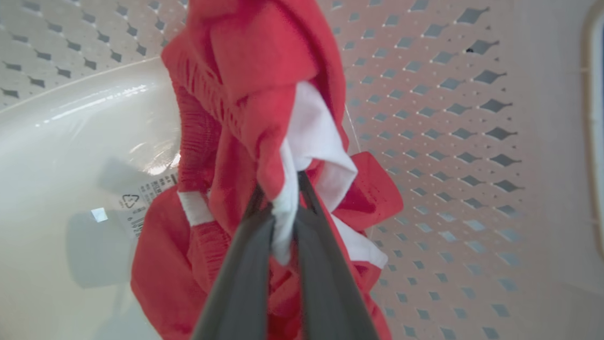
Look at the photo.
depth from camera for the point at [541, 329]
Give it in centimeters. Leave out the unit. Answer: 11.4
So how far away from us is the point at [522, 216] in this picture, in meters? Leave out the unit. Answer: 0.115
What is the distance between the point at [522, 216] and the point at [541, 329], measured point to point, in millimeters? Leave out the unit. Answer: 49
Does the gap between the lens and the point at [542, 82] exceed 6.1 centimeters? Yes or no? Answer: yes
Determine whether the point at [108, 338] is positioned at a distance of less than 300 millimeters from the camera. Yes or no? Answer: yes
